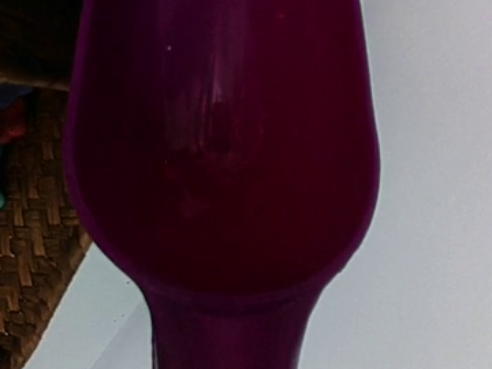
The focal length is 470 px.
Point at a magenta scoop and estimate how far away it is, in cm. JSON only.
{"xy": [222, 103], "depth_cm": 10.2}
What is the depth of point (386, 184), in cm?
41.0
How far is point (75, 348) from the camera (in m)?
0.49
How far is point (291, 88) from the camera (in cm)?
9.7
